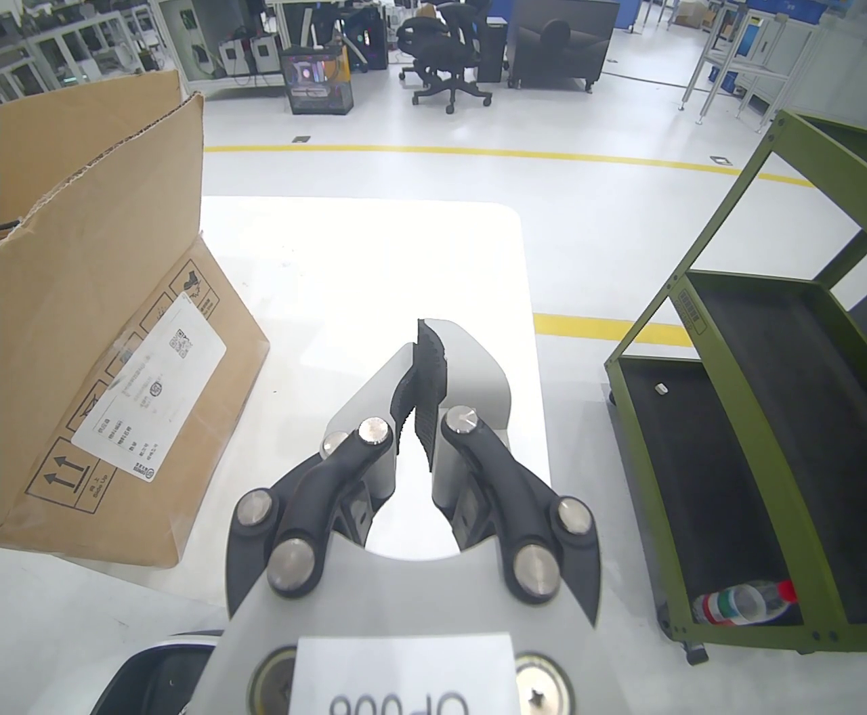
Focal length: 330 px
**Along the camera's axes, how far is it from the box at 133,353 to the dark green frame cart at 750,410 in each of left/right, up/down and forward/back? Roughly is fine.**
Right by 30in / down by 4in / forward by 11in

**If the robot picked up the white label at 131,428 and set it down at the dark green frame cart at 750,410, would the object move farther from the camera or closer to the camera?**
Farther

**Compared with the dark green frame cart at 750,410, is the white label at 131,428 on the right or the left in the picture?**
Left

